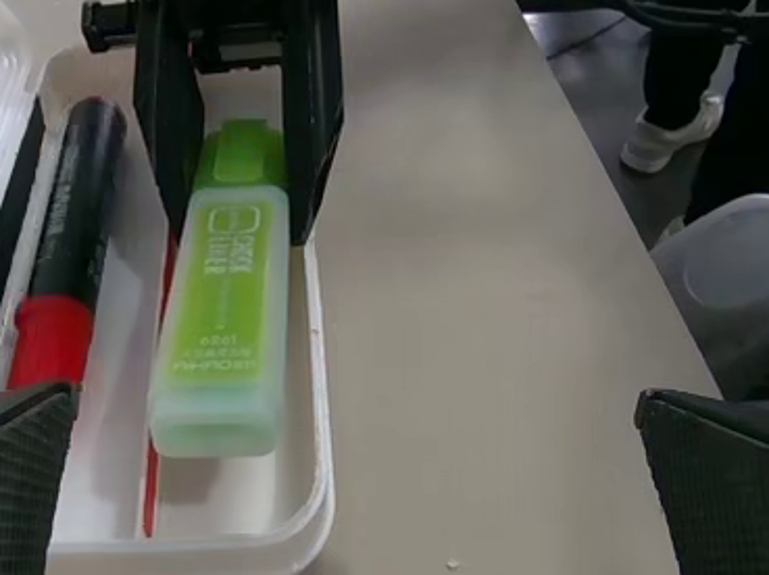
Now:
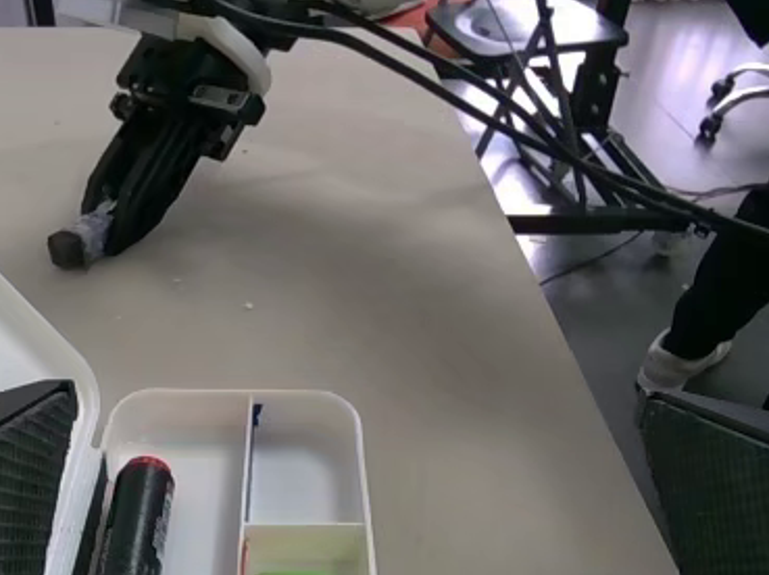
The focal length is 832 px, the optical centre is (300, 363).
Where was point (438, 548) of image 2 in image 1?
[388, 160]
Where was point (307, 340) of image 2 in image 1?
hidden
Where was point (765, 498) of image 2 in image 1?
on the gripper
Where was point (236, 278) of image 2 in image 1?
out of view
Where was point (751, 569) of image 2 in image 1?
on the gripper
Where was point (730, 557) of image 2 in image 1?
on the gripper
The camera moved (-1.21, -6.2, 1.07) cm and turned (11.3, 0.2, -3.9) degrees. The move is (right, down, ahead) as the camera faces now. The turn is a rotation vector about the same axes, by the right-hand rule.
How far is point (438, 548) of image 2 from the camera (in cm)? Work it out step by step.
Match in image 1: (388, 160)
Lens distortion: small
Corrected for the turn = (388, 160) rotated by (-11.3, -0.2, 3.9) degrees = (390, 334)
Parallax in y = 334 - 548 = -214 px
Pixels from centre = 334 - 363 = -29 px
Depth = (focal length · move down - pixels from centre · move ahead) / parallax = (832 · (-6.2) - (-29) · 1.07) / (-214) = (-5158.4 - (-31.03)) / (-214) = -5127.37 / (-214) = 24.0 cm
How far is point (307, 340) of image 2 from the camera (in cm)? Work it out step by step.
Match in image 1: hidden, so can't triangulate
Estimated depth ≈ 31.8 cm
